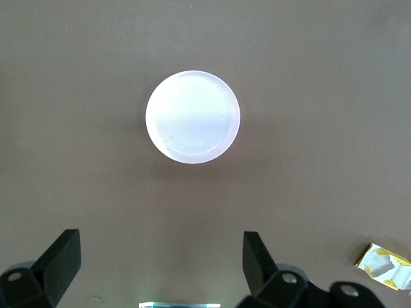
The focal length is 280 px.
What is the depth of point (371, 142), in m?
0.57
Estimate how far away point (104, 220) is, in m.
0.62
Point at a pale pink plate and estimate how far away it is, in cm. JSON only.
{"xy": [193, 117], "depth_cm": 56.3}
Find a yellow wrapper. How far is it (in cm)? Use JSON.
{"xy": [383, 265], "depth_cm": 60.9}
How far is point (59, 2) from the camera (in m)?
0.52
